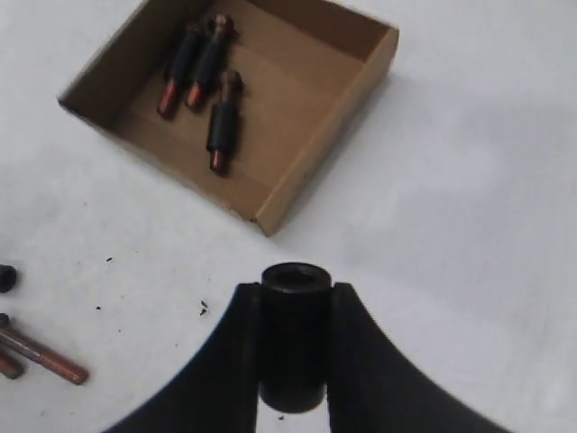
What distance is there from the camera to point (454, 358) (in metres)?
0.260

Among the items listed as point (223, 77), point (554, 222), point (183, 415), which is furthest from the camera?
point (223, 77)

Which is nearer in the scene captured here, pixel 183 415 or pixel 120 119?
pixel 183 415

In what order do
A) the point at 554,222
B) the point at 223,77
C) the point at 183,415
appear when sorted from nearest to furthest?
1. the point at 183,415
2. the point at 554,222
3. the point at 223,77

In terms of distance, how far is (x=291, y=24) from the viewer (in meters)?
0.327

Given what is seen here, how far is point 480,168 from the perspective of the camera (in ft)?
0.954

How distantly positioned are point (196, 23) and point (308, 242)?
182 millimetres

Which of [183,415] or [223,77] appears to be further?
[223,77]

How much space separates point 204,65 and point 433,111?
161 millimetres

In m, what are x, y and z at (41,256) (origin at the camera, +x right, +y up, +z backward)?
(-0.167, -0.039, -0.296)

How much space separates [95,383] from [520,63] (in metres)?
0.350

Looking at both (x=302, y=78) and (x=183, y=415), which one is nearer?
(x=183, y=415)

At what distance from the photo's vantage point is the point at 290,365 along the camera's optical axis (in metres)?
0.106

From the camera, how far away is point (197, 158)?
1.003 feet

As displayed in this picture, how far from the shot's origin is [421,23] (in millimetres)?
324

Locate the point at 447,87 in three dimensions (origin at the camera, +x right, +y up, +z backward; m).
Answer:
(0.108, 0.077, -0.309)

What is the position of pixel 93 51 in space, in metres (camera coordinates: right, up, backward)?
(-0.151, 0.110, -0.336)

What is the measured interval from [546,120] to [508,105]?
2.6cm

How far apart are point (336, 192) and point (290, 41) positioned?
119mm

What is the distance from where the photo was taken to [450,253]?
27.7 centimetres

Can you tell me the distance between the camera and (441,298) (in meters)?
0.270

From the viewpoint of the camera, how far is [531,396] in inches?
9.90

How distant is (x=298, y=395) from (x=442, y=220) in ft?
0.659
